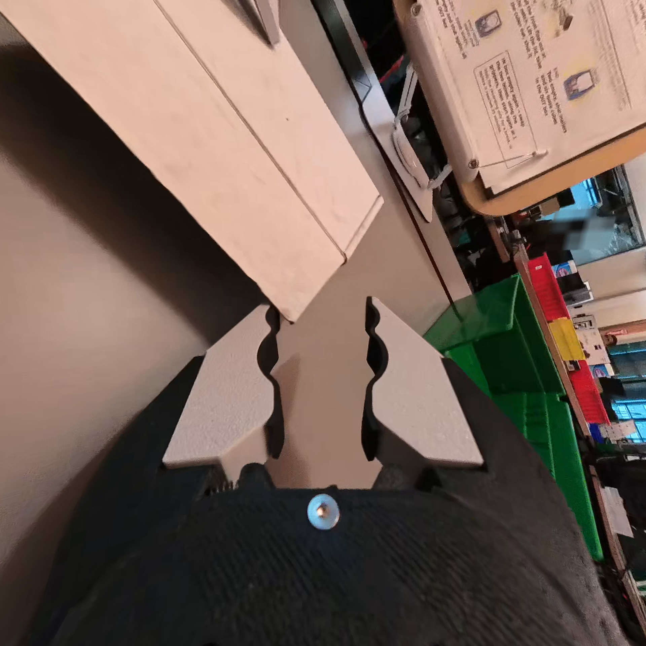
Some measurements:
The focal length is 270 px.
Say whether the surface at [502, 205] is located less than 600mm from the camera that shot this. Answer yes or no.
Yes.
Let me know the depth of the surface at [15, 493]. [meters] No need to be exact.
0.08
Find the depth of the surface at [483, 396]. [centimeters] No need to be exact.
8
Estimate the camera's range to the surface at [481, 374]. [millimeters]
475
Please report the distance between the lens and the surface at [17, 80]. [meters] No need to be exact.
0.11
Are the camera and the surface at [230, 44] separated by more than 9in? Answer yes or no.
No.
